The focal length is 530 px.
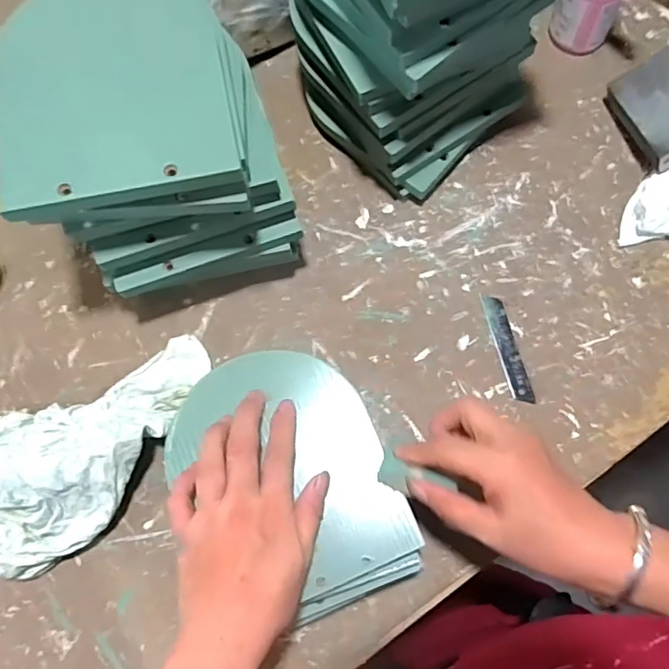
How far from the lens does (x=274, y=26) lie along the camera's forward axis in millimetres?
540

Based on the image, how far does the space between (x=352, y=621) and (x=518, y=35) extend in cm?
48.2

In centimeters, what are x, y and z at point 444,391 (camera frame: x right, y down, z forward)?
(9.5, 5.0, 44.2)

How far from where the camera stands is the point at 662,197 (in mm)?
474

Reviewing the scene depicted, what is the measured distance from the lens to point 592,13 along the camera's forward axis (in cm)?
51.7

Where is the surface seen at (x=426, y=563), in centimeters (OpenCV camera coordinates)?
(7.3, 18.0, 39.4)

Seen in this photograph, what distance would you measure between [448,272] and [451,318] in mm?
44

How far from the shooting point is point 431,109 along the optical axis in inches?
17.65

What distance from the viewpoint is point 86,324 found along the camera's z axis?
0.491 metres

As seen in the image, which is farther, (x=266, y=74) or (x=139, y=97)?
(x=266, y=74)

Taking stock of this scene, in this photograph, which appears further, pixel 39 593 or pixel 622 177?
pixel 622 177

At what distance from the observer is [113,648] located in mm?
397

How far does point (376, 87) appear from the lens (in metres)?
0.418

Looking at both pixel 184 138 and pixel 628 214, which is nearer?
pixel 184 138

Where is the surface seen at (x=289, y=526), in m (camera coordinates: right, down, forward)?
(-0.027, 0.123, 0.331)

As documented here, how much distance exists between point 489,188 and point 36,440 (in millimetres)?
436

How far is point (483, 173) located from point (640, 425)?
27.4 centimetres

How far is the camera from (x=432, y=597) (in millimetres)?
389

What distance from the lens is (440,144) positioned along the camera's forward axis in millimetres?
485

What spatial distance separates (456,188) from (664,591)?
1.241 feet

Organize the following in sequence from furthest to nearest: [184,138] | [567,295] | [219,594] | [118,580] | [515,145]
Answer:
[515,145] → [567,295] → [118,580] → [184,138] → [219,594]

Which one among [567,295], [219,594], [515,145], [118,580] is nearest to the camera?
[219,594]

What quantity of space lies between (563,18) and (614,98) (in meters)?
0.093
